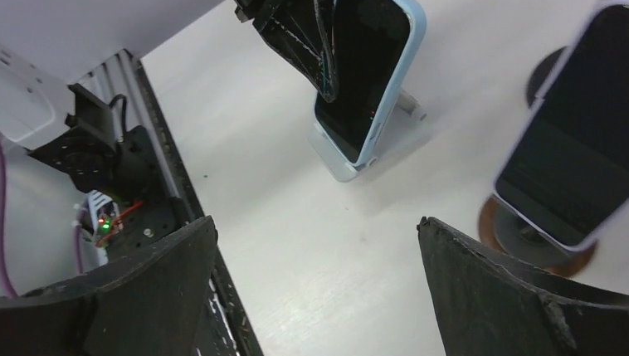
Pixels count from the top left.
Subtracting the depth of the spot at (278, 30) from that of the spot at (301, 298) gives 0.074 m.
Subtracting the depth of the brown round-base stand near (509, 232) from that of the spot at (571, 7) gives 0.092 m.
Subtracting the depth of the spot at (611, 46) from that of the spot at (431, 46) gives 0.264 m.
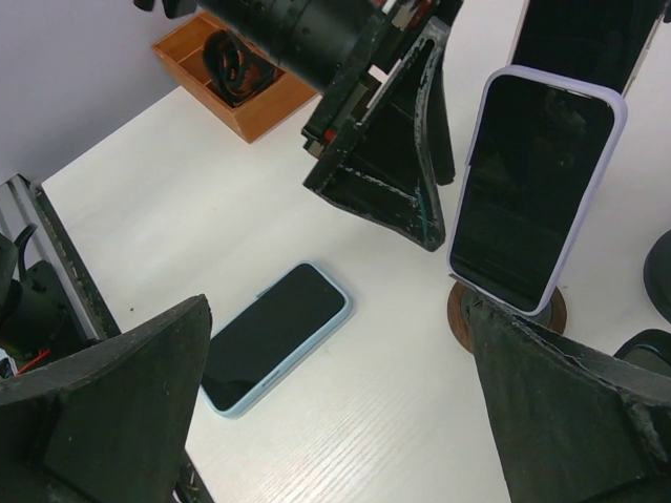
Subtracting the depth of the spot at (518, 350) from that of the spot at (439, 356) gives 0.262 m.
Subtracting the depth of the lavender-cased phone near (536, 189) from that of the spot at (188, 46) gives 0.444 m.
Subtracting the depth of the spot at (664, 470) from that of the spot at (225, 247) gives 0.433 m.
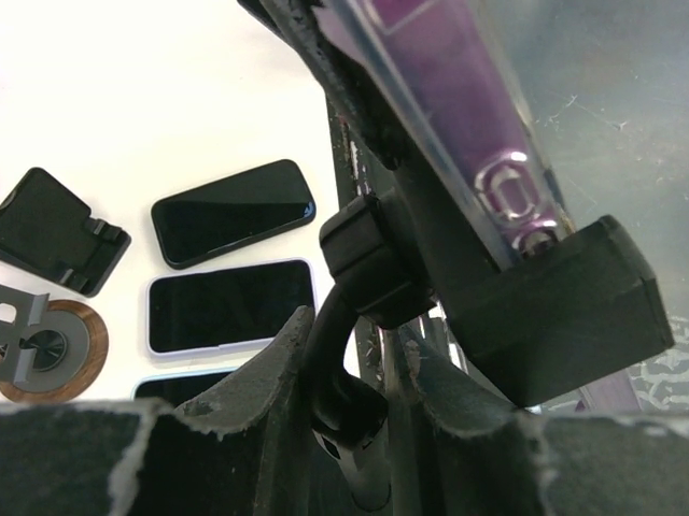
Subtracting the depth of the black folding stand near (56, 228) from that of the spot at (108, 33) gives 0.163 m.
Subtracting the depth of the spot at (36, 258) from that of the spot at (92, 27) gives 0.178 m.
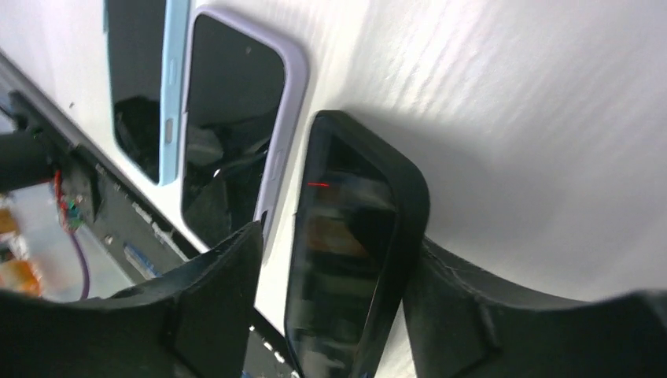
Subtracting the depth of the spot at (523, 82) from that of the black phone near (355, 236) gives 0.030 m.
Subtracting the depth of the spot at (550, 271) from that of the light-blue-cased phone near (141, 79) gives 0.099 m.
